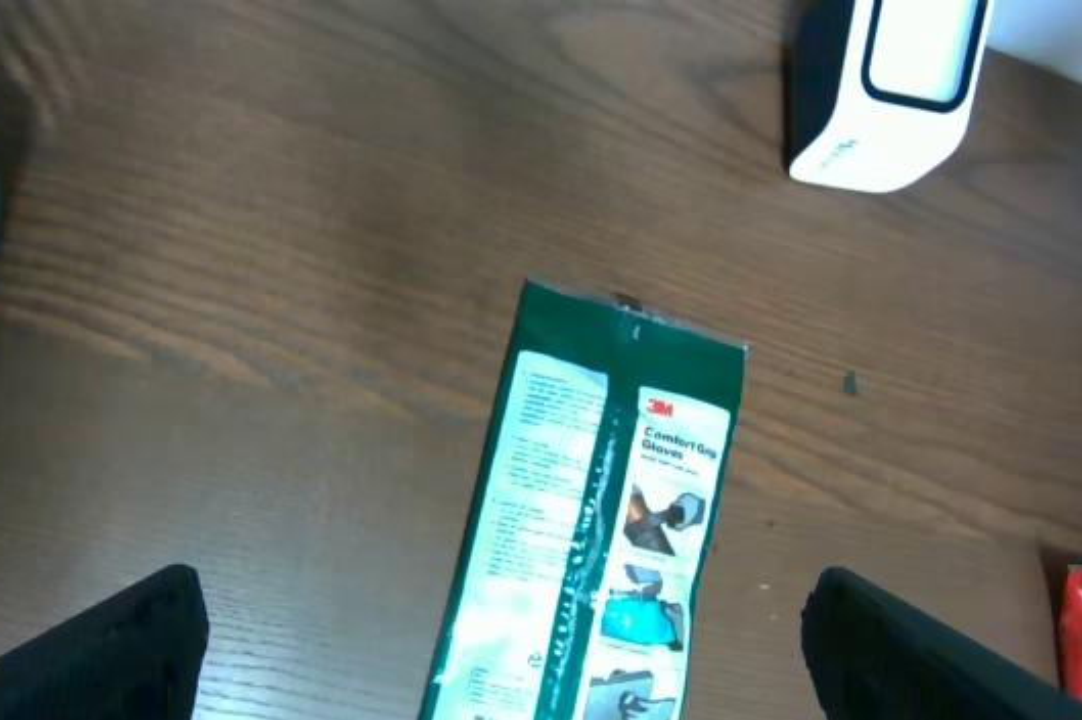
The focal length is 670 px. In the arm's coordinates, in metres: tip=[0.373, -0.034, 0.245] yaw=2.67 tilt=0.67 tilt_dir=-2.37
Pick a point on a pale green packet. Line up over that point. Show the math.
Pale green packet: pixel (561, 661)
Spot straight below the gripper: (373, 515)
Offset right in the picture: about 0.096 m
Offset up in the picture: about -0.072 m
Picture right, in the arm's axes = (cos(yaw), sin(yaw)) = (cos(2.67), sin(2.67)) = (-0.891, 0.454)
Picture up, in the arm's axes = (-sin(yaw), cos(yaw)) = (-0.454, -0.891)
Move = offset right * picture right + offset up * picture up = 0.096 * (-0.891, 0.454) + (-0.072) * (-0.454, -0.891) = (-0.053, 0.108) m
Target = tip + move = (0.373, -0.034) + (-0.053, 0.108) = (0.320, 0.074) m
Distance to move = sqrt((-0.053)^2 + 0.108^2) = 0.120 m
Lined up to begin with (within 0.02 m)? 0.120 >= 0.02, so no
